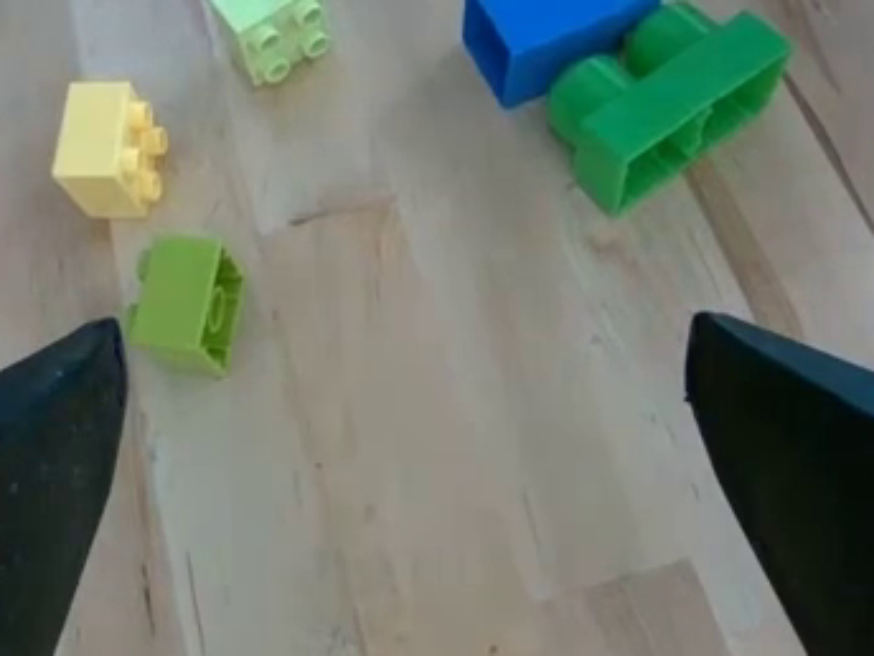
- How much more forward travel do the fingers need to be level with the green brick at (186, 308)? Answer in cm. A rough figure will do. Don't use digits.
- ten centimetres
- Along the direction of approach, how far does the yellow brick at (113, 141) lie ahead of the tips? Answer in cm. A rough figure will do. Don't use digits.
- fourteen centimetres
- Do you know how far the fingertips are from the blue brick at (560, 1)? Answer in cm. A rough figure will do. Don't use digits.
- seventeen centimetres
- Operator check: the green brick at (186, 308) left or right of TCP?
- left
